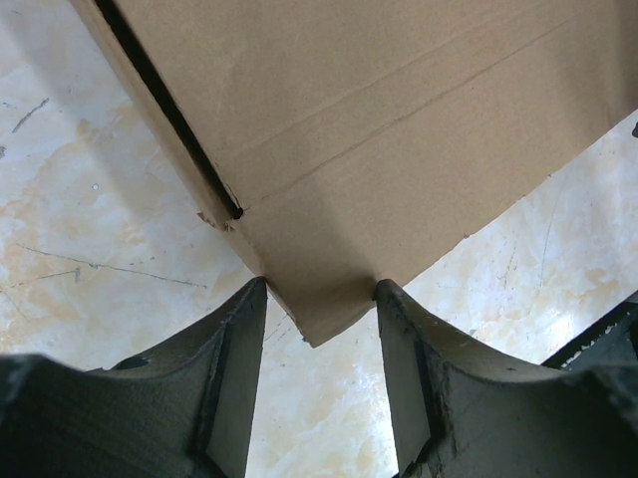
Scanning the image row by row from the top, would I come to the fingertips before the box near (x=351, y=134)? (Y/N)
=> N
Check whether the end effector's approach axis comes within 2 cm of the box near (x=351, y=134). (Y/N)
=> N
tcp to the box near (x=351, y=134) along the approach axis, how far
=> 3.8 cm
